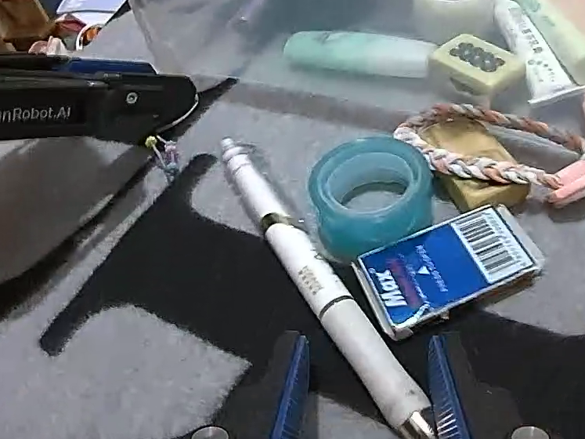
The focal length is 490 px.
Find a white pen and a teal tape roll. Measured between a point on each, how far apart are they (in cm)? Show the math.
White pen: at (401, 400), depth ≈ 11.4 cm
Teal tape roll: at (370, 163), depth ≈ 16.2 cm
Gap across the image ≈ 6.5 cm
Depth gap = 16.2 − 11.4 = 4.8 cm
Distance = √(gap across the image² + depth gap²) = √(6.5² + 4.8²) = 8.1 cm
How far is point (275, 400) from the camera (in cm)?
8.7
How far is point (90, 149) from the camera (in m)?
0.22
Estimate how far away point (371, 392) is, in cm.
12.0
